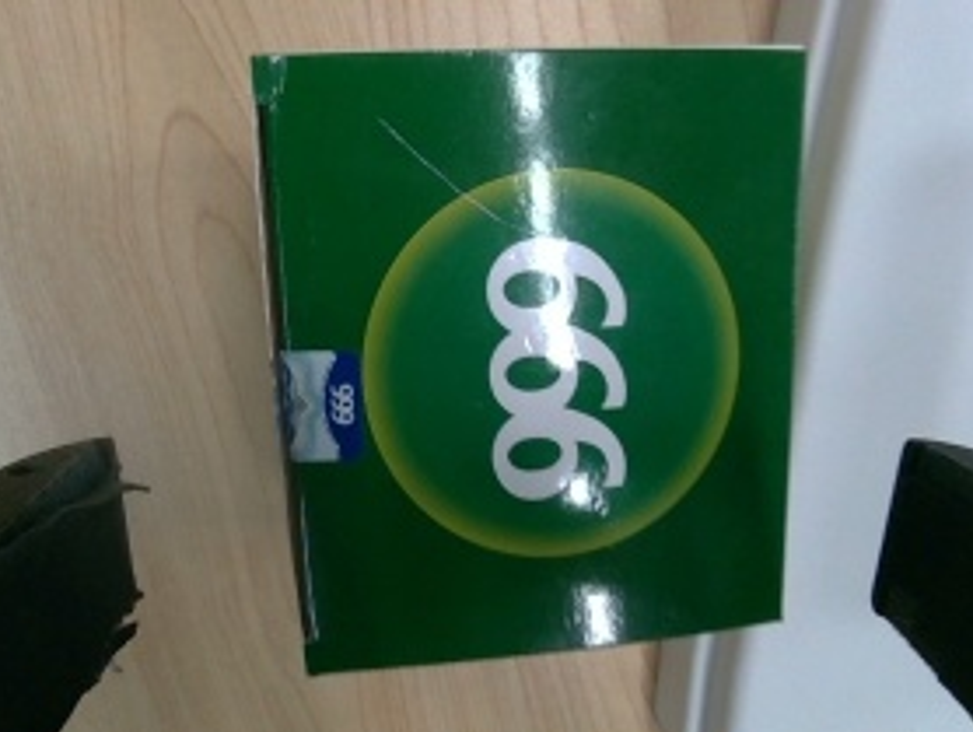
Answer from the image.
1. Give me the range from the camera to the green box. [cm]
10.0
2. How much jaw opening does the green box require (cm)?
7.3
